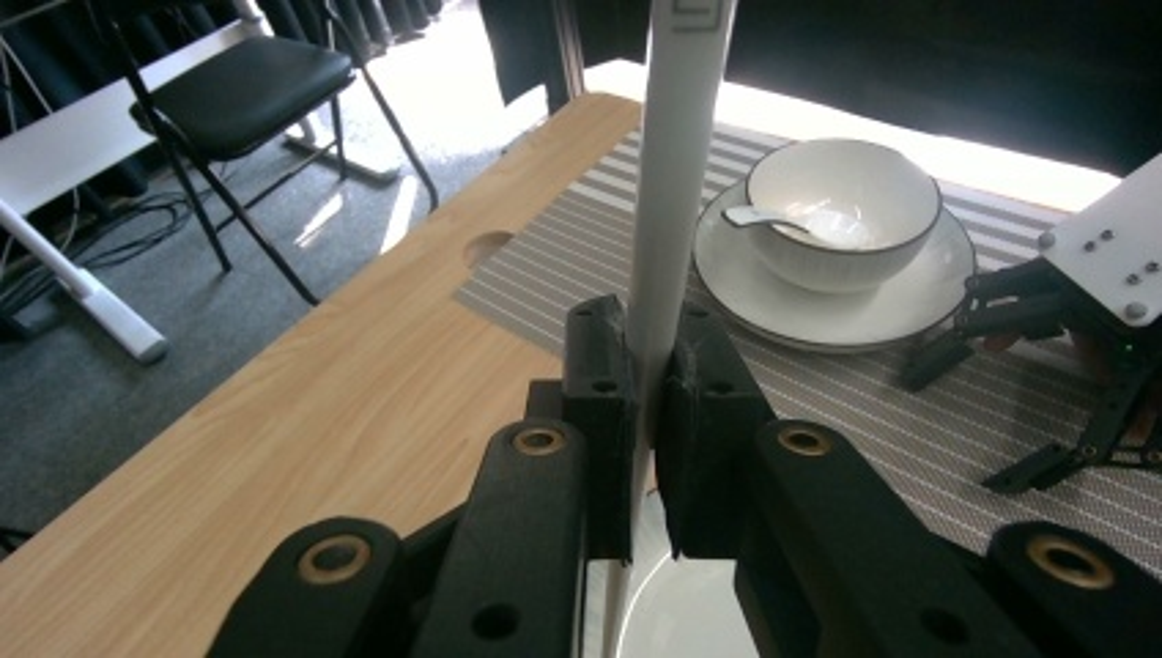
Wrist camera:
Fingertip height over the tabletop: 22.8 centimeters
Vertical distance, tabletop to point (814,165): 6.2 centimeters
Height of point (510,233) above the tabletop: 0.0 centimeters
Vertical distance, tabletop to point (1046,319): 6.1 centimeters
